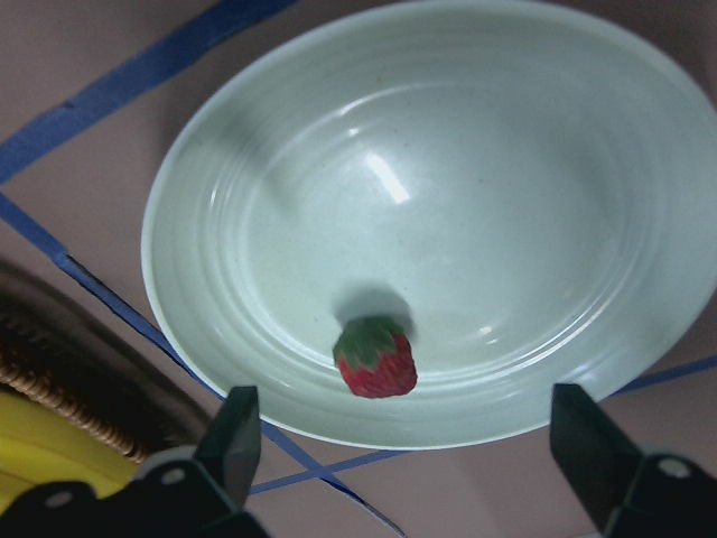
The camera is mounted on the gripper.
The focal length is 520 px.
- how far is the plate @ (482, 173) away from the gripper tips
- 2.9 in.
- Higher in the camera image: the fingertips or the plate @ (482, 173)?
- The plate @ (482, 173).
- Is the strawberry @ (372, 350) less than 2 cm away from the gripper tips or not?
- No.
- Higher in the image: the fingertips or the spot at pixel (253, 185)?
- The spot at pixel (253, 185).
